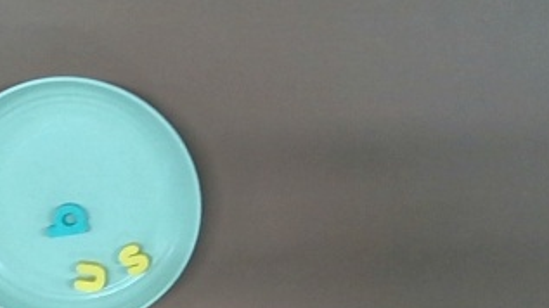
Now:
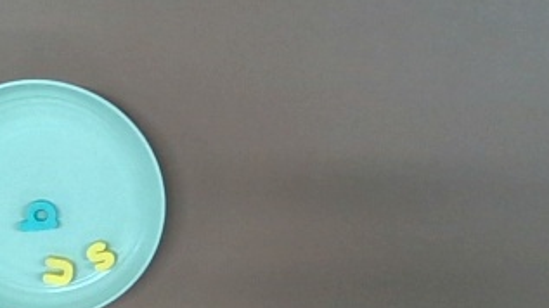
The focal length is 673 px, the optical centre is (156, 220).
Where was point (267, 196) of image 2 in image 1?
[307, 188]
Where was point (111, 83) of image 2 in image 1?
[138, 77]
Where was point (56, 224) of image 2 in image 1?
[85, 227]
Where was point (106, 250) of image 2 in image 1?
[139, 252]
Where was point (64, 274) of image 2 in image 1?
[96, 279]
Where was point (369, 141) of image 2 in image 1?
[414, 125]
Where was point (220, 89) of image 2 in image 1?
[254, 77]
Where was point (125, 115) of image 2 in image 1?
[154, 109]
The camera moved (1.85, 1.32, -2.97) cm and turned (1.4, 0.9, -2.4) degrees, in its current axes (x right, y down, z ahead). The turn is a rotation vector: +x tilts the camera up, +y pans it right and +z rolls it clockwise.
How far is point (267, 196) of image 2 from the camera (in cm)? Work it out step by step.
Same point in image 1: (307, 188)
Lens distortion: small
Without the rotation = (307, 188) rotated by (-1.4, -0.9, 2.4) degrees = (297, 211)
Shift in x = 297 - 267 = 30 px
Pixels from centre = 297 - 156 = 141 px
Depth = (focal length * move right - pixels from centre * move ahead) / shift = (673 * 1.85 - 141 * (-2.97)) / 30 = (1245.05 - (-418.77)) / 30 = 1663.82 / 30 = 55.5 cm
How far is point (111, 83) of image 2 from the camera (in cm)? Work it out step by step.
Same point in image 1: (138, 77)
Lens distortion: small
Without the rotation = (138, 77) rotated by (-1.4, -0.9, 2.4) degrees = (133, 93)
Shift in x = 133 - 111 = 22 px
Pixels from centre = 133 - 156 = -23 px
Depth = (focal length * move right - pixels from centre * move ahead) / shift = (673 * 1.85 - (-23) * (-2.97)) / 22 = (1245.05 - 68.31) / 22 = 1176.74 / 22 = 53.5 cm
